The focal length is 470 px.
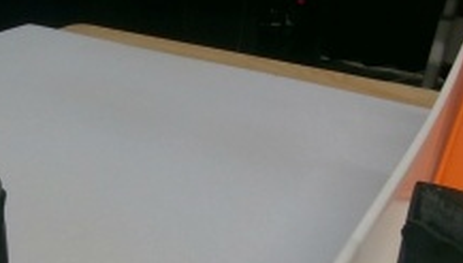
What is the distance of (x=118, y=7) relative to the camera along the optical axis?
158.1cm

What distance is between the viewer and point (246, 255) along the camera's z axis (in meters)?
0.253

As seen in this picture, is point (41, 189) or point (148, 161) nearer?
point (41, 189)

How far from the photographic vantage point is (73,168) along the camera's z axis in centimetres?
32.4

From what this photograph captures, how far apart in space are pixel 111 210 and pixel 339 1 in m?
1.872

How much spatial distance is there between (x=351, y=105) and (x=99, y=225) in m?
0.260

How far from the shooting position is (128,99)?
0.435 meters

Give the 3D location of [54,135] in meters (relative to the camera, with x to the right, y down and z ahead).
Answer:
(-0.146, 0.003, 0.366)

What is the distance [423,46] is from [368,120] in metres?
1.770

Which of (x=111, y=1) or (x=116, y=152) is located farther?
(x=111, y=1)

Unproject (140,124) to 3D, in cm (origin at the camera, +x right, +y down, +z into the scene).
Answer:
(-7.8, -0.5, 38.8)

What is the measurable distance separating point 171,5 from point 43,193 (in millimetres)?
1407

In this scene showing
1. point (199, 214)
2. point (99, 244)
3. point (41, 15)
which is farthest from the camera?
point (41, 15)

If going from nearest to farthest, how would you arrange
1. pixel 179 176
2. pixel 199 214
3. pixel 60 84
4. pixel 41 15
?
pixel 199 214 → pixel 179 176 → pixel 60 84 → pixel 41 15

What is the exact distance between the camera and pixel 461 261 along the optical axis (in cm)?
8.3

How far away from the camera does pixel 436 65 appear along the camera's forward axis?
1.706 m

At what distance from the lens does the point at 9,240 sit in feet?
0.821

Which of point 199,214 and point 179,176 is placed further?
point 179,176

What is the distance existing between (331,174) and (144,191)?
12.9 centimetres

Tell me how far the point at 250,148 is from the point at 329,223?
9.8cm

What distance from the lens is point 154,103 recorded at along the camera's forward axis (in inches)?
16.82

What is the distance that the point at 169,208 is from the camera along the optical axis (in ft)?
0.942

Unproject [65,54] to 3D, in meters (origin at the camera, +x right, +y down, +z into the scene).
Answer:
(-0.203, -0.094, 0.551)
